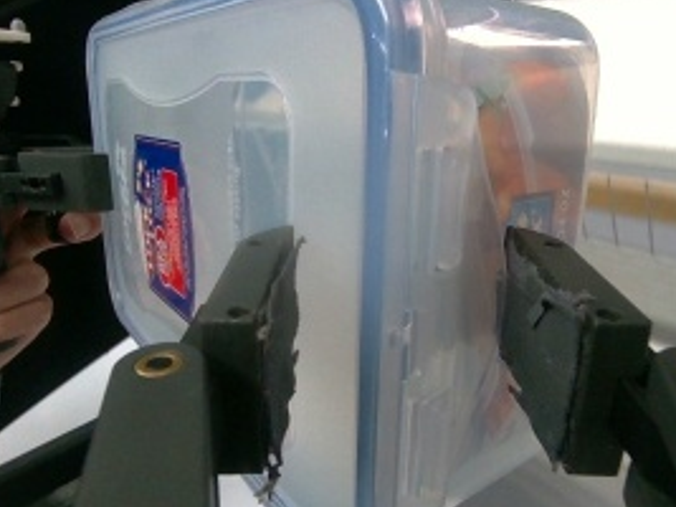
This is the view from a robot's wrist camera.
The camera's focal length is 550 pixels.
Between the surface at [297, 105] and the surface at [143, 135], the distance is 12cm.
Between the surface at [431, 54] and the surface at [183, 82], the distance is 12cm.
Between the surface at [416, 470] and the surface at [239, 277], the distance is 5cm.
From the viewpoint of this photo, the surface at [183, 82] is 17cm away.
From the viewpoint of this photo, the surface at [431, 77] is 8cm away.
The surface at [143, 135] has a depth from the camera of 21cm.
